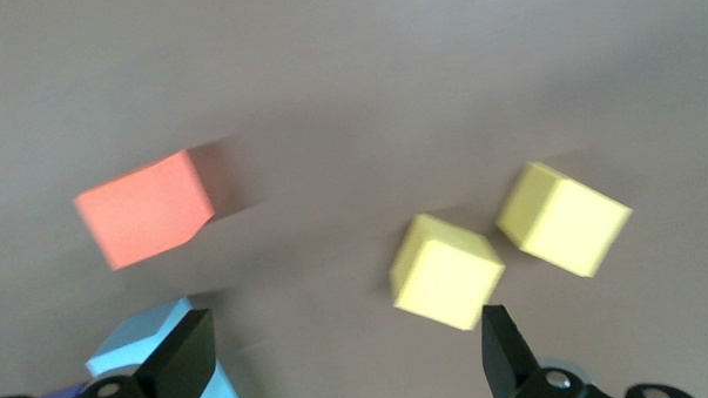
<question>Starting from the current fingertip position, how should the arm move in the gripper frame to reach the light blue block seen at (139,335)? Round it. Spell it out.</question>
<answer>Eighteen centimetres to the left / eleven centimetres down / nineteen centimetres forward.</answer>
<question>Tell me which is closer to the gripper: the orange block seen at (145,213) or the yellow cube seen at (447,270).</question>
<answer>The yellow cube.</answer>
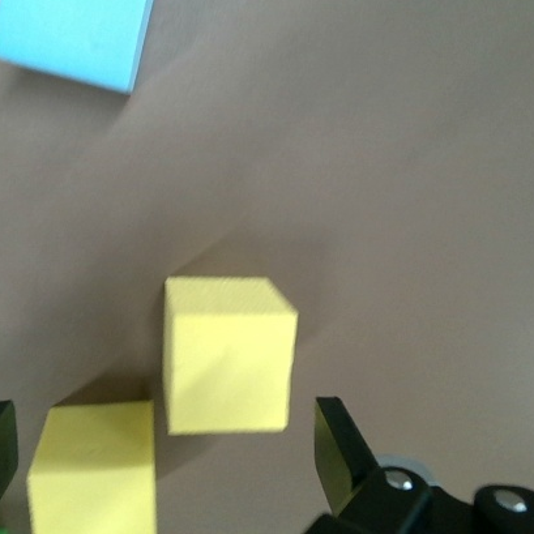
<question>Starting from the current fingertip position, how should the arm move in the gripper frame to reach the yellow cube seen at (229,325)? Round it. Spell it out.</question>
<answer>Three centimetres to the right / zero centimetres up / eight centimetres forward.</answer>
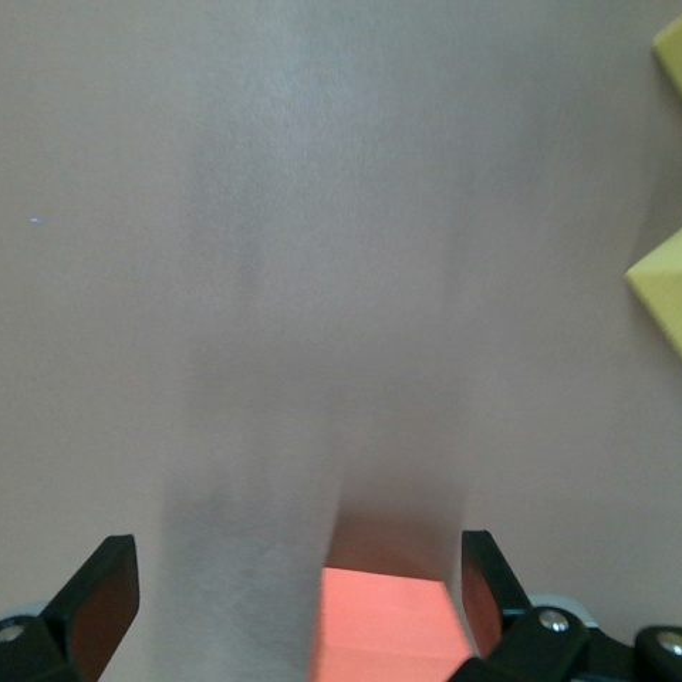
<question>Starting from the current fingertip position, how should the arm move in the gripper frame to reach the orange block? Round it. Spell it out.</question>
<answer>Three centimetres to the right / seven centimetres down / six centimetres forward.</answer>
